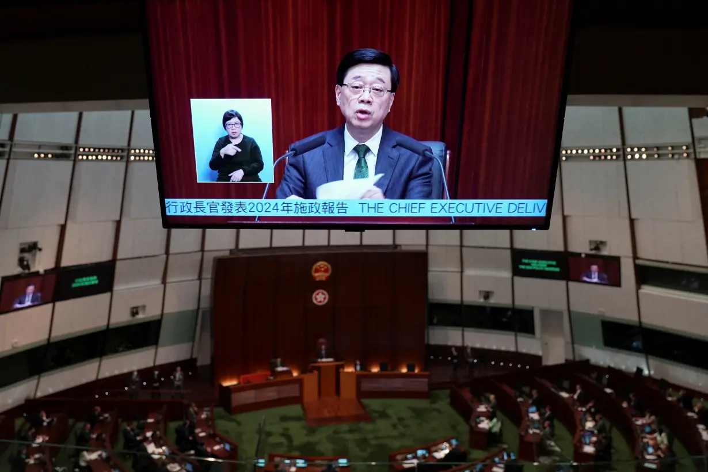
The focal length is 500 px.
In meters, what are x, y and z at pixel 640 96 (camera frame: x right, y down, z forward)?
(1.99, -0.97, 3.49)

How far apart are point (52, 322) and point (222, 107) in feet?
27.5

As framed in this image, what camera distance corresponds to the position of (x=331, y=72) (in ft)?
9.85

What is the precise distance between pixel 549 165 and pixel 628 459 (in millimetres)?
6400

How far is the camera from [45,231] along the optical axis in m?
9.12

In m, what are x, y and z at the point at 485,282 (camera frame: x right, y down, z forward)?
(3.16, 1.11, 12.12)

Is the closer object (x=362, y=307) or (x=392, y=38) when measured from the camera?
(x=392, y=38)

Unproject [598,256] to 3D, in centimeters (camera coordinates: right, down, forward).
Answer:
(519, 43, 1071)

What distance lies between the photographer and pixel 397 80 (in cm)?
301

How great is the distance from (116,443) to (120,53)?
708 cm

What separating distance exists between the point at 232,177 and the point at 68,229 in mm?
7790

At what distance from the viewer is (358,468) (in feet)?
13.9

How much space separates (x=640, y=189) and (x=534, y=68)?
828 cm

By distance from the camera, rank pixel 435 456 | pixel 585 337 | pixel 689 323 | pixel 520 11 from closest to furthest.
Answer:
1. pixel 520 11
2. pixel 435 456
3. pixel 689 323
4. pixel 585 337

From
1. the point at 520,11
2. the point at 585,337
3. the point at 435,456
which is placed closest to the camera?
the point at 520,11

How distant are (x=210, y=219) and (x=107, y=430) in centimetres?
639

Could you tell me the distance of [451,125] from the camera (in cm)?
309

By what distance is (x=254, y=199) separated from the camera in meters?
3.25

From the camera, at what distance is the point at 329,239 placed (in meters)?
12.4

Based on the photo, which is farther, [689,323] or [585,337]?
[585,337]

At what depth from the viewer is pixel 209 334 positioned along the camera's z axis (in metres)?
11.8

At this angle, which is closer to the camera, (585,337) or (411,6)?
(411,6)

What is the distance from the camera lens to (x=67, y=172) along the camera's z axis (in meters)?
9.25
